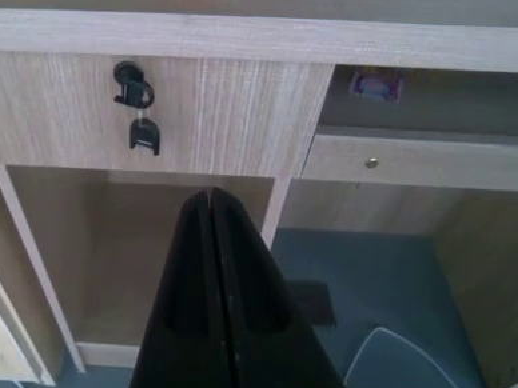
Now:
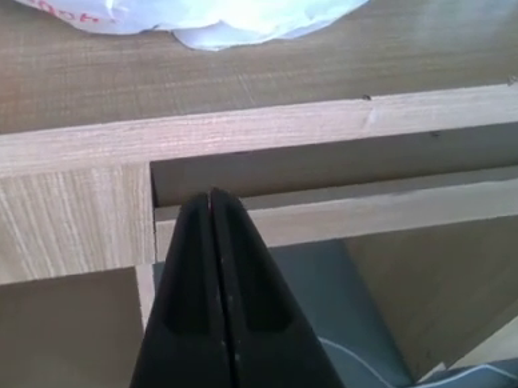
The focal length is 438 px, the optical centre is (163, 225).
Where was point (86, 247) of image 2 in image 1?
[248, 148]
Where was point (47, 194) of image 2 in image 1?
[239, 86]
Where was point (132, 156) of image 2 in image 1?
[329, 56]
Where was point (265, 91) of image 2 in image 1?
[457, 15]
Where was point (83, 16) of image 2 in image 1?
out of view
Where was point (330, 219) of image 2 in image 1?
[473, 162]
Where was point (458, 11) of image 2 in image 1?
out of view
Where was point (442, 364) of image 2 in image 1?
out of view
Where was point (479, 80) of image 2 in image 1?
out of view
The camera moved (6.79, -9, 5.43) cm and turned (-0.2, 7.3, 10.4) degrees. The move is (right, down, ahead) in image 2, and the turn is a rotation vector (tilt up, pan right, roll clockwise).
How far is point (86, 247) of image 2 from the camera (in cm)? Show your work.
Same point in image 1: (248, 148)
Lens distortion: small
Corrected for the turn = (248, 148) rotated by (0.2, -7.3, -10.4) degrees = (176, 139)
Disparity in y = 139 − 247 = -108 px
Pixels from centre = 139 − 225 = -86 px
Depth = (focal length × move down − pixels from centre × move ahead) / disparity = (438 × (-9) − (-86) × 5.43) / (-108) = (-3942 − (-466.98)) / (-108) = -3475.02 / (-108) = 32.2 cm
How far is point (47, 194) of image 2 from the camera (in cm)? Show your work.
Same point in image 1: (239, 86)
Lens distortion: small
Corrected for the turn = (239, 86) rotated by (0.2, -7.3, -10.4) degrees = (157, 79)
Disparity in y = 79 − 194 = -115 px
Pixels from centre = 79 − 225 = -146 px
Depth = (focal length × move down − pixels from centre × move ahead) / disparity = (438 × (-9) − (-146) × 5.43) / (-115) = (-3942 − (-792.78)) / (-115) = -3149.22 / (-115) = 27.4 cm
